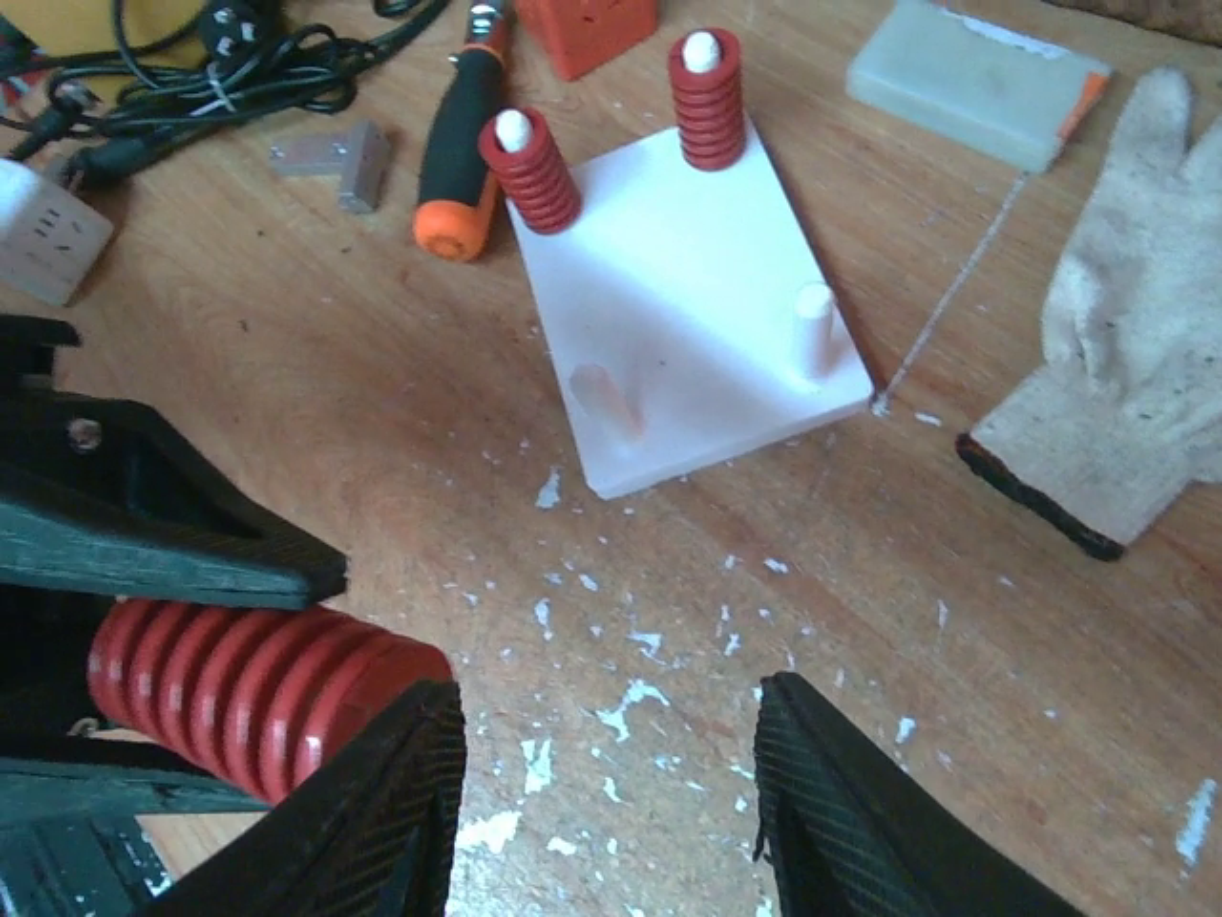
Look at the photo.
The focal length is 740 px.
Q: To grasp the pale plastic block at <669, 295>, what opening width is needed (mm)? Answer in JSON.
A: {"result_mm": 118}
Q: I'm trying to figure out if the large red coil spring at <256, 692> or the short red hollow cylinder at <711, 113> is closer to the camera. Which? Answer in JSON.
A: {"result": "large red coil spring"}
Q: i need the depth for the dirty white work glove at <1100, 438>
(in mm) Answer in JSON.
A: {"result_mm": 268}
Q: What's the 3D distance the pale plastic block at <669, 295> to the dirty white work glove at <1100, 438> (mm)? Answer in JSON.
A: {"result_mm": 175}
